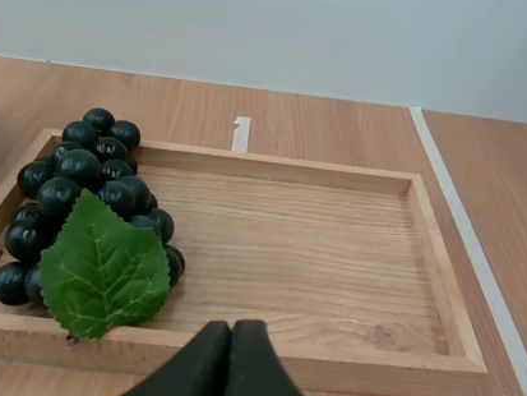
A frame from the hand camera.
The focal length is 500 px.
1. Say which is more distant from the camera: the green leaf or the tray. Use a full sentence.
Between the tray and the green leaf, the one that lies farther from the camera is the tray.
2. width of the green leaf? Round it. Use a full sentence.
The width of the green leaf is 5 cm.
